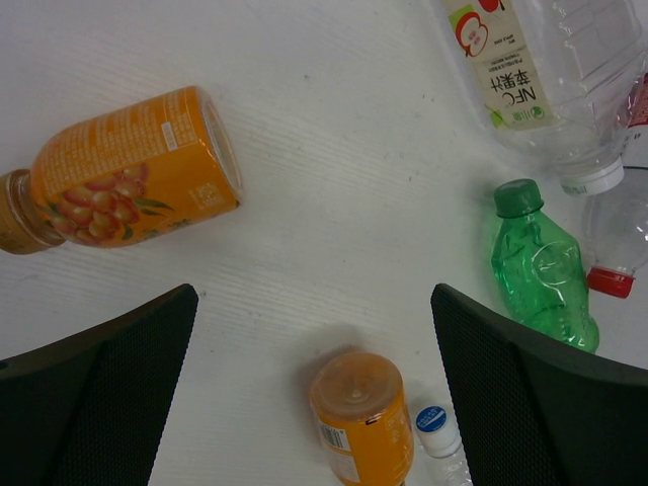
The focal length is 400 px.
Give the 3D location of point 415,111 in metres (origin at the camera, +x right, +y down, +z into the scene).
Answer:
(0.060, -0.095, 0.279)

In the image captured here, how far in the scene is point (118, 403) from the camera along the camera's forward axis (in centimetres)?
9.8

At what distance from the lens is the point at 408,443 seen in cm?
25.9

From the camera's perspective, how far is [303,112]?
0.829 feet

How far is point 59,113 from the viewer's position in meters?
0.209

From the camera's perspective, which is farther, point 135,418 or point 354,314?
point 354,314

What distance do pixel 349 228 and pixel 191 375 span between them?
0.473ft

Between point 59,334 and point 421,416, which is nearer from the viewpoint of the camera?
point 59,334

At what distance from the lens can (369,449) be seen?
239mm

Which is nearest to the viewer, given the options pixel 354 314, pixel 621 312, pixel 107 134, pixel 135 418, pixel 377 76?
pixel 135 418

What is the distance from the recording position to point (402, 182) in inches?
11.22

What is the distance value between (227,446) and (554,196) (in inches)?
12.89

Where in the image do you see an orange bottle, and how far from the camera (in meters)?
(132, 167), 0.166 meters

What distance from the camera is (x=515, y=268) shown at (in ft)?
0.954

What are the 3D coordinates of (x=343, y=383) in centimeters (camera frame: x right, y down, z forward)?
(0.9, 9.2, 26.5)

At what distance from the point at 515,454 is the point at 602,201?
0.340 meters

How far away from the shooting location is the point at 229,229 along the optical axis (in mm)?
250

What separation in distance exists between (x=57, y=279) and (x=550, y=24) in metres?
0.316
